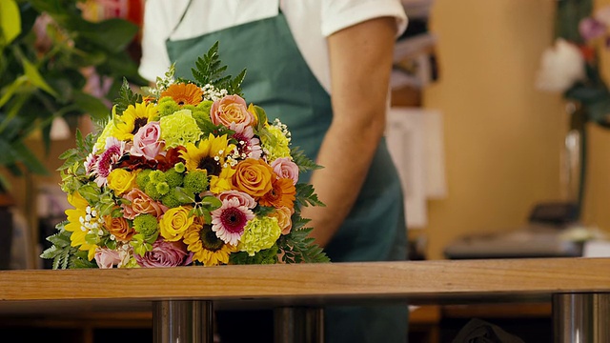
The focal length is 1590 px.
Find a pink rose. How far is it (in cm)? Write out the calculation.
Pixel: (165, 255)
Opposite edges: (135, 258), (188, 252)
Apparent span = √((188 − 135)² + (258 − 252)²) = 53 px
Physical span ≈ 7.3 cm
Depth = focal length × physical span ÷ apparent span = 1590 × 7.3 ÷ 53 = 219.0 cm
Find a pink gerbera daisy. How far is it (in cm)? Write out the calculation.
Pixel: (108, 160)
Opposite edges: (97, 185), (117, 139)
Apparent span = √((117 − 97)² + (185 − 139)²) = 50 px
Physical span ≈ 7.0 cm
Depth = focal length × physical span ÷ apparent span = 1590 × 7.0 ÷ 50 = 222.6 cm
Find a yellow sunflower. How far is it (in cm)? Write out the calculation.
Pixel: (77, 224)
Opposite edges: (72, 193), (90, 259)
Apparent span = √((90 − 72)² + (259 − 193)²) = 68 px
Physical span ≈ 9.6 cm
Depth = focal length × physical span ÷ apparent span = 1590 × 9.6 ÷ 68 = 224.5 cm
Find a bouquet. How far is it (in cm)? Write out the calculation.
Pixel: (184, 180)
Opposite edges: (67, 191), (318, 166)
Apparent span = √((318 − 67)² + (191 − 166)²) = 252 px
Physical span ≈ 35.1 cm
Depth = focal length × physical span ÷ apparent span = 1590 × 35.1 ÷ 252 = 221.5 cm
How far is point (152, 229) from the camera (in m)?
2.18
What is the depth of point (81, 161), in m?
2.29
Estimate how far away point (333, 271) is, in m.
2.00
